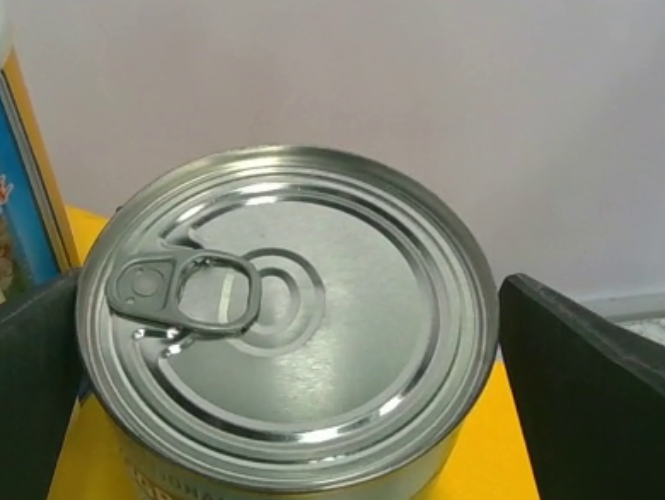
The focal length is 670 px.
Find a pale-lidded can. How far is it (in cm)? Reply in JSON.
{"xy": [289, 321], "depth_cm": 13.4}
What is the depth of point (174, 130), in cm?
46.9
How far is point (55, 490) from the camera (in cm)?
21.3
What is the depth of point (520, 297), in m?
0.134
